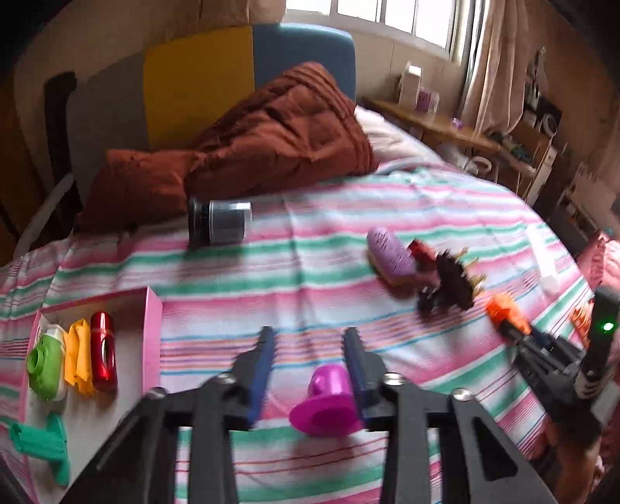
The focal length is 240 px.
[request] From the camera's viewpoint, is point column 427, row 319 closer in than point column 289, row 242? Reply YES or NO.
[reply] YES
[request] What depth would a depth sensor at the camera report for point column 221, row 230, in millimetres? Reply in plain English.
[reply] Along the camera's viewing axis, point column 221, row 230 is 227 mm out.
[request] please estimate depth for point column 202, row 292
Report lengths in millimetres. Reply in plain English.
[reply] The estimated depth of point column 202, row 292 from the camera is 210 mm.
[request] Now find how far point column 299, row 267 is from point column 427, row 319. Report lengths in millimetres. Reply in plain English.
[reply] Point column 427, row 319 and point column 299, row 267 are 139 mm apart.
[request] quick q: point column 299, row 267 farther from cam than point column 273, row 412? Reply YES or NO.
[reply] YES
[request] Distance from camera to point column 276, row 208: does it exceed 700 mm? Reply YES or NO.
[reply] NO
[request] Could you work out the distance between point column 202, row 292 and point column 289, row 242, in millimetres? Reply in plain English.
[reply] The distance from point column 202, row 292 to point column 289, row 242 is 108 mm.
